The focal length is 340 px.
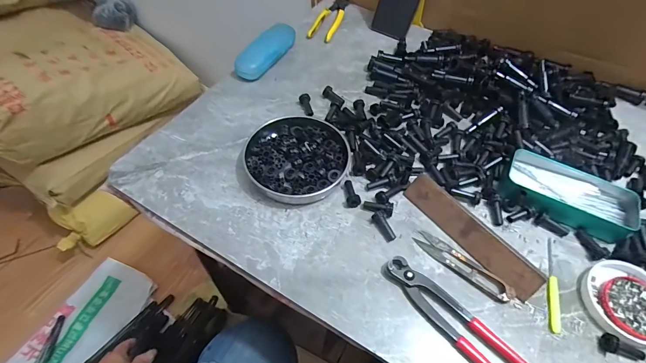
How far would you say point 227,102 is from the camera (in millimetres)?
556

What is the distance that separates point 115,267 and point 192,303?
0.339 meters

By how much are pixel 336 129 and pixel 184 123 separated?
229 millimetres

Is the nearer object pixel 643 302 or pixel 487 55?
pixel 643 302

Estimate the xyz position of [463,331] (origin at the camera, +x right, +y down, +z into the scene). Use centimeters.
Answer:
(14.6, 15.7, 35.7)

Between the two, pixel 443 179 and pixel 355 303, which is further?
pixel 443 179

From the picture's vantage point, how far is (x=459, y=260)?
0.403m

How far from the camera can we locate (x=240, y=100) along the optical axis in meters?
0.562

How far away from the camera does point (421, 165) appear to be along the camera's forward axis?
0.490 metres

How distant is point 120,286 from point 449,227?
1192 mm

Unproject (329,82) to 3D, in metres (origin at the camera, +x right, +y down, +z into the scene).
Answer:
(0.011, -0.172, 0.596)

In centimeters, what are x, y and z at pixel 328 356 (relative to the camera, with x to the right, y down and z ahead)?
(1.6, 52.0, 101.8)

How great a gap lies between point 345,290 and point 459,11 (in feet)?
1.978

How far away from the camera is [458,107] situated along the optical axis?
566 millimetres

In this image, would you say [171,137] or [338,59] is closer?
[171,137]

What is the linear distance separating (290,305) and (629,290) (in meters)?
0.380

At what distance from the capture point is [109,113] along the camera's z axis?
1.099 metres

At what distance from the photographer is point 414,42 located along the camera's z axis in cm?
70.2

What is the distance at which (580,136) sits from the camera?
52.6 centimetres

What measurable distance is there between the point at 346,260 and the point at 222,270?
0.686m

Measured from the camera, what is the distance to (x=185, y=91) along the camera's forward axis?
130.0 cm

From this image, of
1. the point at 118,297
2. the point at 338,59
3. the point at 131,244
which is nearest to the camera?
the point at 338,59

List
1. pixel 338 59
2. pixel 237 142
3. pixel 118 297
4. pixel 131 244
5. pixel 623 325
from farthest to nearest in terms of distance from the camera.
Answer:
pixel 131 244, pixel 118 297, pixel 338 59, pixel 237 142, pixel 623 325
